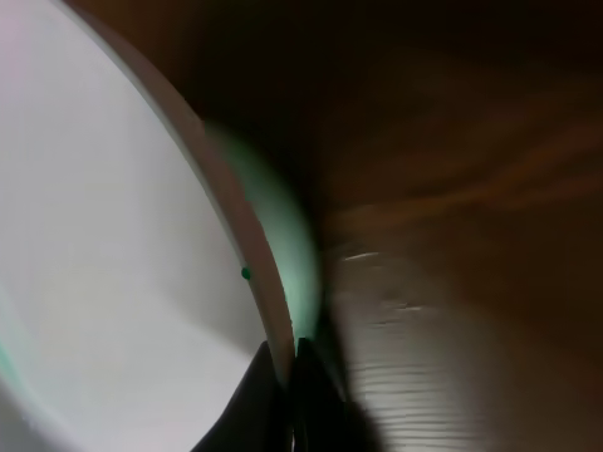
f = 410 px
Q: Which would the camera see as farther away: the point at (229,113) or the point at (452,207)?
A: The point at (229,113)
Q: camera to the point at (588,340) distance pls
A rough figure will do. Write numbers in words.
A: Two hundred twenty-five millimetres
Q: What is the true 3D distance from the point at (588,340) to the point at (435,152)? A rough figure will do. Write numbers in words.
A: One hundred thirty millimetres
Q: Let me know whether the point at (435,152) is farther from the camera than 100 millimetres.
A: Yes
Q: What's the depth to the point at (547,114)? A rough figure will do. Write numbers in words.
A: Two hundred twenty millimetres
Q: What's the distance to the point at (591,256) from the camera position? A rough figure will do. Write numbers in words.
A: Two hundred twenty millimetres
